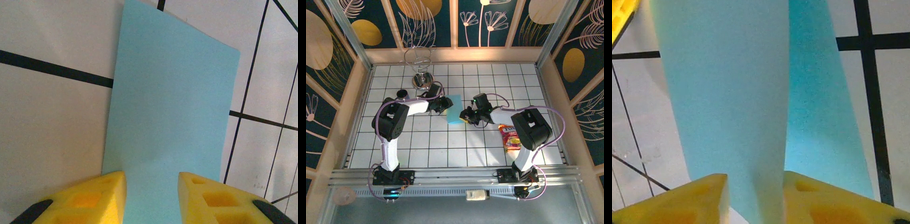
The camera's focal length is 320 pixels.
What distance separates the sheet at (720, 37) from the camera? Say it as you would aloud. -> Twelve centimetres
What two moves in the plane at right angles to the fingers would put the TCP in line with the sheet at (720, 37)? Say it as you would aloud. -> One centimetre to the left / three centimetres up
